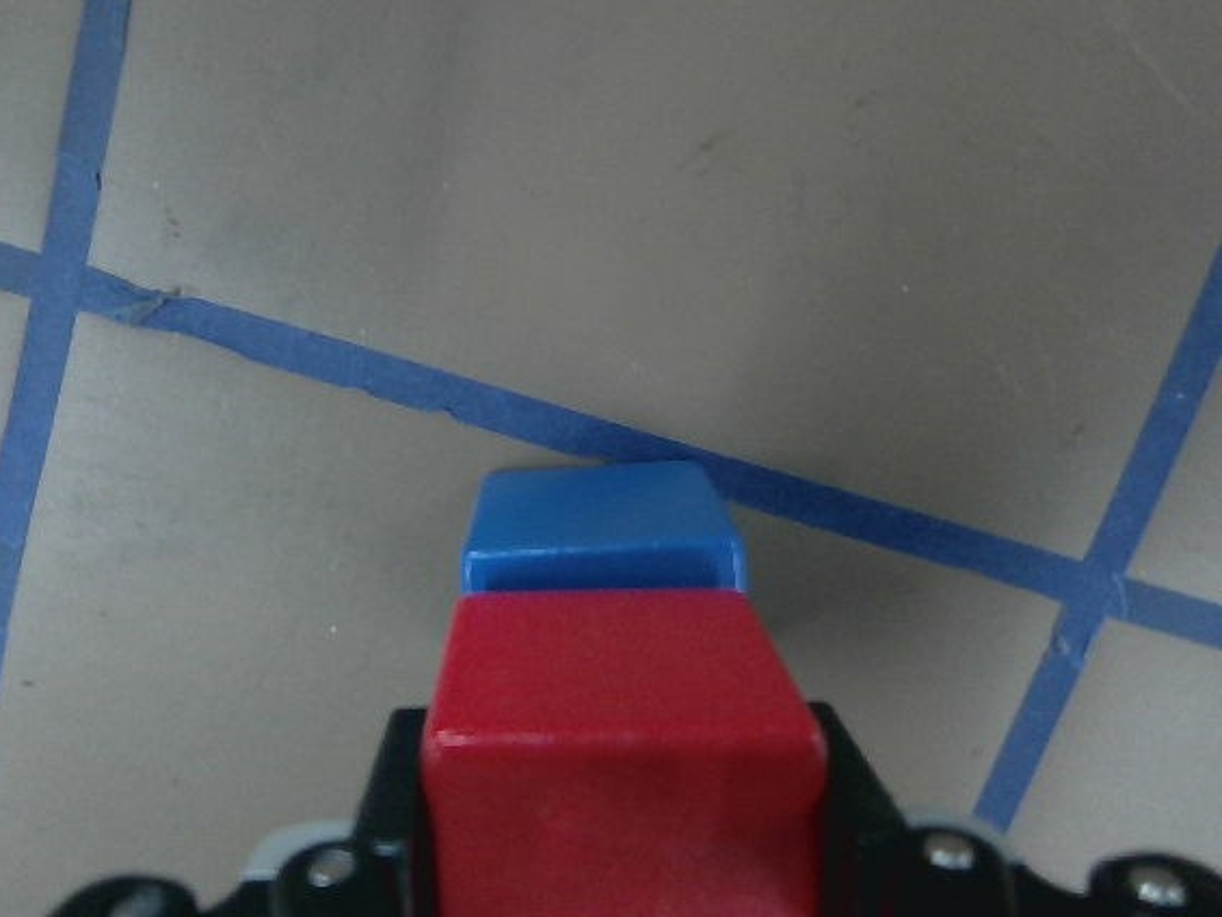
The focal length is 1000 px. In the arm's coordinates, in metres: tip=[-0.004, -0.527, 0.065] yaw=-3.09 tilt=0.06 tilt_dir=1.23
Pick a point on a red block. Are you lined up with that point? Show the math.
Red block: pixel (628, 760)
Going straight down, the gripper lands at: (610, 766)
Offset right in the picture ≈ 0.001 m
Offset up in the picture ≈ 0.018 m
Picture right, in the arm's axes = (cos(yaw), sin(yaw)) = (cos(-3.09), sin(-3.09)) = (-0.999, -0.052)
Picture up, in the arm's axes = (-sin(yaw), cos(yaw)) = (0.052, -0.999)
Move = offset right · picture right + offset up · picture up = 0.001 · (-0.999, -0.052) + 0.018 · (0.052, -0.999) = (0.000, -0.018) m
New position = tip + move = (-0.004, -0.527) + (0.000, -0.018) = (-0.004, -0.545) m
Distance to move = √(0.000² + (-0.018)²) = 0.018 m
Lined up (within 0.02 m)? 0.018 < 0.02, so yes
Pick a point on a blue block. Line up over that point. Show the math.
Blue block: pixel (632, 526)
Going straight down, the gripper lands at: (610, 766)
Offset right in the picture ≈ 0.006 m
Offset up in the picture ≈ 0.033 m
Picture right, in the arm's axes = (cos(yaw), sin(yaw)) = (cos(-3.09), sin(-3.09)) = (-0.999, -0.052)
Picture up, in the arm's axes = (-sin(yaw), cos(yaw)) = (0.052, -0.999)
Move = offset right · picture right + offset up · picture up = 0.006 · (-0.999, -0.052) + 0.033 · (0.052, -0.999) = (-0.004, -0.033) m
New position = tip + move = (-0.004, -0.527) + (-0.004, -0.033) = (-0.008, -0.560) m
Distance to move = √((-0.004)² + (-0.033)²) = 0.033 m
Lined up already (within 0.02 m)? 0.033 ≥ 0.02, so no
